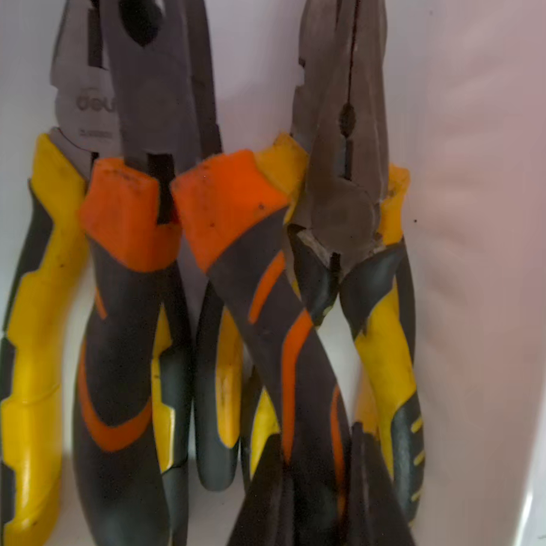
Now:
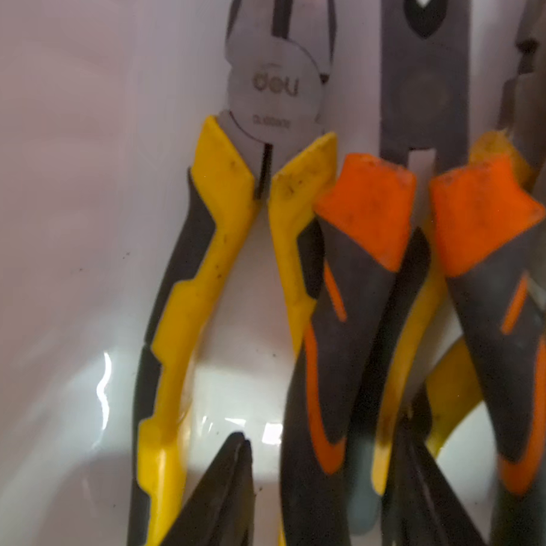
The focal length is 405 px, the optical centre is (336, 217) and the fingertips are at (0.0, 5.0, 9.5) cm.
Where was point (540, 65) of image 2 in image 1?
[303, 75]
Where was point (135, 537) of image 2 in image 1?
[6, 513]
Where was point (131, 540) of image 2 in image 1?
[2, 516]
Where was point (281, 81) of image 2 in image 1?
[100, 101]
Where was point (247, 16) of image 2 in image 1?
[66, 52]
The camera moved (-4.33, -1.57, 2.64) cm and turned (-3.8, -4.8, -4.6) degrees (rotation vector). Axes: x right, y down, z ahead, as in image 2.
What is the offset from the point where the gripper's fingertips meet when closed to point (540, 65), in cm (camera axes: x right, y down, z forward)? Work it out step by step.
Same point in image 1: (303, 75)
Lens distortion: small
Without the rotation = (303, 75) rotated by (3.8, 4.8, 4.6) degrees = (349, 44)
Shift in x = 349 - 540 = -191 px
Pixels from centre = 349 - 336 = 13 px
Depth = (focal length * move right - pixels from centre * move ahead) / shift = (405 * (-4.33) - 13 * 2.64) / (-191) = (-1753.65 - 34.32) / (-191) = -1787.97 / (-191) = 9.4 cm
Right of the camera ~ 4.7 cm
Down from the camera ~ -3.3 cm
From the fingertips = (right, down, depth) - fingertips = (4.7, -3.3, 9.4) - (0.0, 5.0, 9.5) = (4.7, -8.3, -0.1) cm
Between the fingers? no
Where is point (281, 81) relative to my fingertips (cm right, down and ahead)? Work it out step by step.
Same point in image 1: (100, 101)
Lens distortion: small
Without the rotation = (100, 101) rotated by (3.8, 4.8, 4.6) degrees = (149, 60)
Shift in x = 149 - 281 = -132 px
Pixels from centre = 149 - 336 = -187 px
Depth = (focal length * move right - pixels from centre * move ahead) / shift = (405 * (-4.33) - (-187) * 2.64) / (-132) = (-1753.65 - (-493.68)) / (-132) = -1259.97 / (-132) = 9.5 cm
Right of the camera ~ -1.3 cm
Down from the camera ~ -3.0 cm
From the fingertips = (right, down, depth) - fingertips = (-1.3, -3.0, 9.5) - (0.0, 5.0, 9.5) = (-1.3, -8.0, 0.0) cm
Between the fingers? no
